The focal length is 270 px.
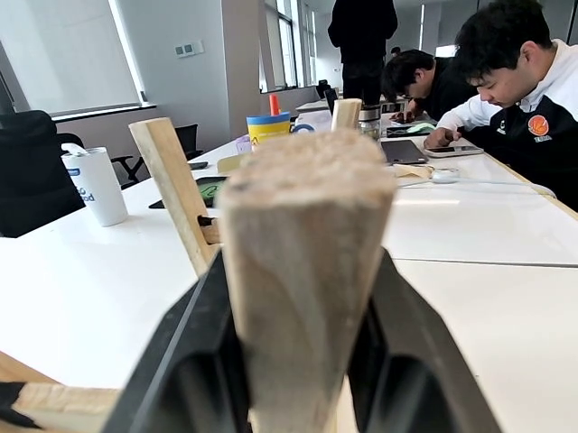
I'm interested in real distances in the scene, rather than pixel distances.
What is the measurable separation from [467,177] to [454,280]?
0.444 m

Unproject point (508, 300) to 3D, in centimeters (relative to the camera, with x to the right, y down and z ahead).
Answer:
(24.4, 8.1, 31.3)

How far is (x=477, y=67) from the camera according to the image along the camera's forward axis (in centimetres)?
70.1

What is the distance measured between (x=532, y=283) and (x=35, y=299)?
2.257 feet

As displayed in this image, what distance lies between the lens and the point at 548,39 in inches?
26.29

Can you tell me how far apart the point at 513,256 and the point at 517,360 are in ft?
0.620

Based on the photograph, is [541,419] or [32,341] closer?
[541,419]

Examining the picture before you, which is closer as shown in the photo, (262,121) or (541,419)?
(541,419)

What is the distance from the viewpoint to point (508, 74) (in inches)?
27.37

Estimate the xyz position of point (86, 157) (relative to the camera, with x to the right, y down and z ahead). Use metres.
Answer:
(-0.444, -0.154, 0.585)

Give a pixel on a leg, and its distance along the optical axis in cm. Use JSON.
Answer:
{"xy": [302, 271], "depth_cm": 5.8}

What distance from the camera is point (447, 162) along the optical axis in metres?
0.807

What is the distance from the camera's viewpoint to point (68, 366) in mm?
296

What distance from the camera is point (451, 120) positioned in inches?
41.66

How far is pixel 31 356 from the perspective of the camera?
314 millimetres

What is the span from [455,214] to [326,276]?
0.549 m

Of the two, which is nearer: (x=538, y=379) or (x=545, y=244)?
(x=538, y=379)

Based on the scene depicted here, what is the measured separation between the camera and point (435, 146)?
91.4 cm
